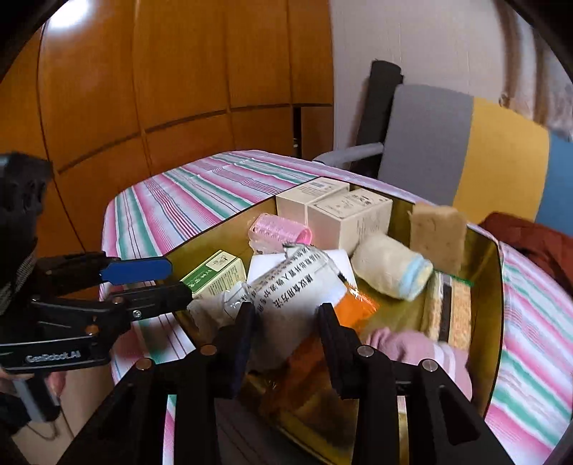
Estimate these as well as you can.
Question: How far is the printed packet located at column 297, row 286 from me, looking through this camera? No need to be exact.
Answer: The depth at the printed packet located at column 297, row 286 is 128 mm.

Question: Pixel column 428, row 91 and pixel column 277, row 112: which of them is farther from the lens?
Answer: Depth comparison of pixel column 428, row 91 and pixel column 277, row 112: the farther is pixel column 277, row 112.

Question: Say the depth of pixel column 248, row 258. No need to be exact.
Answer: The distance from the camera to pixel column 248, row 258 is 247 mm.

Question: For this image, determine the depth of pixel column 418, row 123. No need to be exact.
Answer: The camera's distance to pixel column 418, row 123 comes out to 684 mm.

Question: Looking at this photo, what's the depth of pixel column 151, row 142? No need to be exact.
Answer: The distance between the lens and pixel column 151, row 142 is 609 mm.

